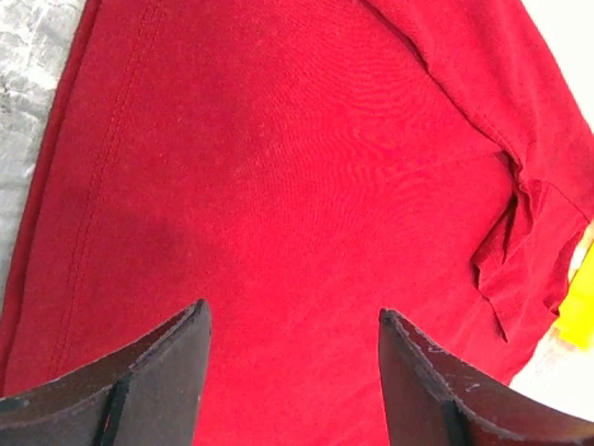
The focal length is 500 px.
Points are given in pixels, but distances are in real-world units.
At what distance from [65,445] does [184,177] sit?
180mm

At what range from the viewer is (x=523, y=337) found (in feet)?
1.982

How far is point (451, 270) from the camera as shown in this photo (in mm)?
430

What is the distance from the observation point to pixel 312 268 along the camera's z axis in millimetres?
312

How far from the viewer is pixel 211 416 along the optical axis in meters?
0.298

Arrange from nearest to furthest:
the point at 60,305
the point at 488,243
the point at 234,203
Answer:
the point at 60,305 < the point at 234,203 < the point at 488,243

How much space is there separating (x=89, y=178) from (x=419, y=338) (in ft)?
0.504

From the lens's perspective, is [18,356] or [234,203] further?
[234,203]

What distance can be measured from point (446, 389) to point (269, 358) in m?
0.242

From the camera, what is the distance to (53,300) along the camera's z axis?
21.2 cm

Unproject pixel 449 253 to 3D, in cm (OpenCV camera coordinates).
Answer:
(13.1, 2.6, 42.1)

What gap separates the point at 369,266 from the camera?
1.152 ft

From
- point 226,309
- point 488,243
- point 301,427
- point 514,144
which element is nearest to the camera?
point 226,309

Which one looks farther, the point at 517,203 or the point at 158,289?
the point at 517,203

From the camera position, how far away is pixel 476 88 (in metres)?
0.353

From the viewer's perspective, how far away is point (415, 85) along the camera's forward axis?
31.6 centimetres

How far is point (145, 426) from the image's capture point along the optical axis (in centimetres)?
9.3

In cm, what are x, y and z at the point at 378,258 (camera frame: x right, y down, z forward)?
(5.9, 2.6, 35.4)

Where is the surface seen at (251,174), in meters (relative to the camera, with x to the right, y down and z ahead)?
(-0.023, -0.024, 0.259)

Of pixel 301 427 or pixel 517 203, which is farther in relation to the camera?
pixel 517 203

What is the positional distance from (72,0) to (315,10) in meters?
0.114

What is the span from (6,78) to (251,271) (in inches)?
5.85

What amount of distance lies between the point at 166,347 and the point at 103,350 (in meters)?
0.148
